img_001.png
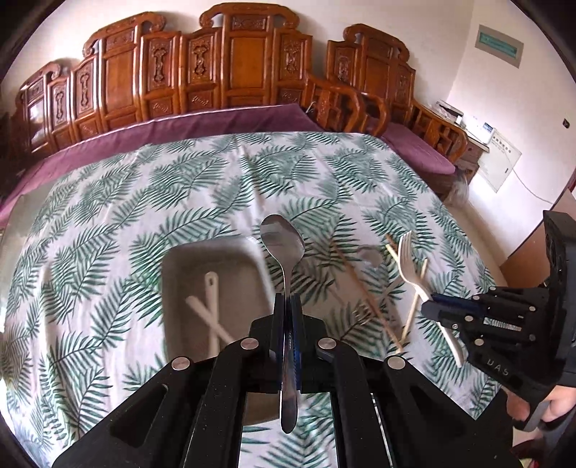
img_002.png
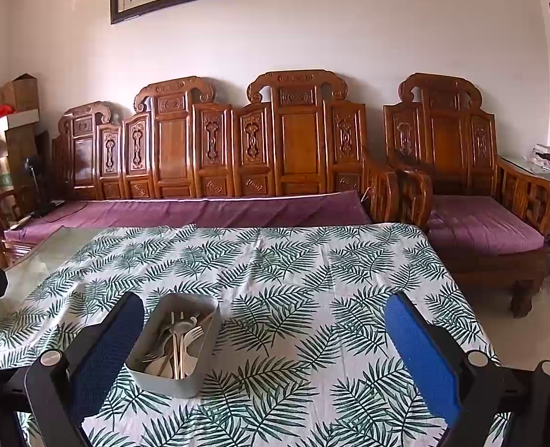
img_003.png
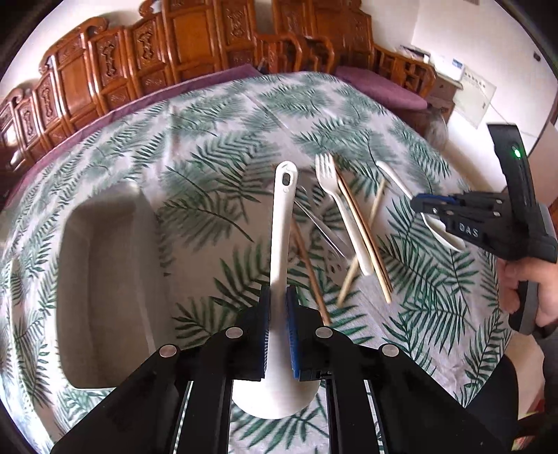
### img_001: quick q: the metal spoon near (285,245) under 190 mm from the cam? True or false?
true

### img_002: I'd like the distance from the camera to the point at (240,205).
1427 mm

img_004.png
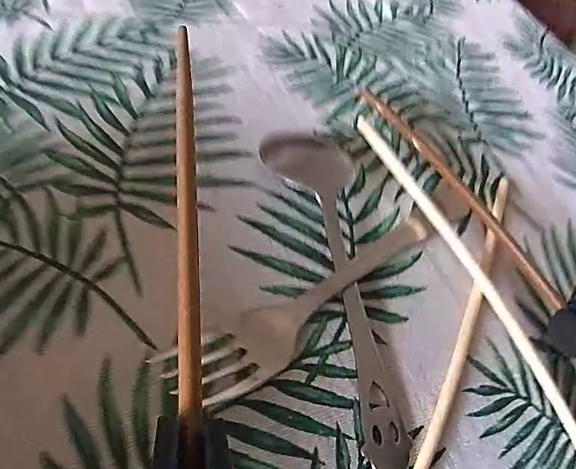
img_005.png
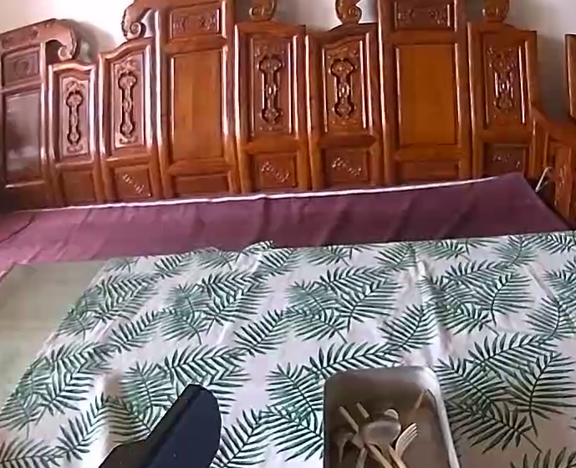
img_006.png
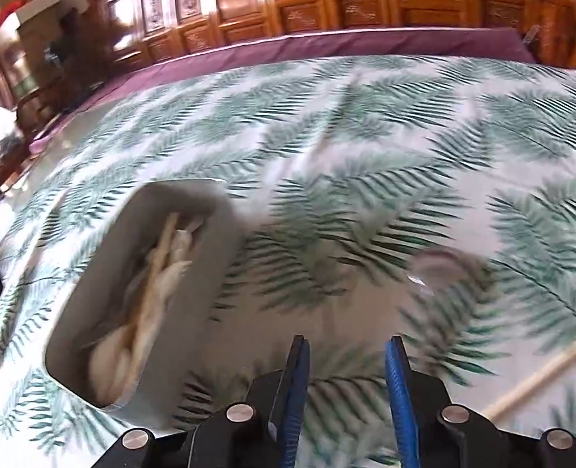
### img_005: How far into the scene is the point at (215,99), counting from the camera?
1552 mm

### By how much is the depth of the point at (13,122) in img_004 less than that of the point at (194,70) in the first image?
562 mm

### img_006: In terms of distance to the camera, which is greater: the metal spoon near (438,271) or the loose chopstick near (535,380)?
the metal spoon

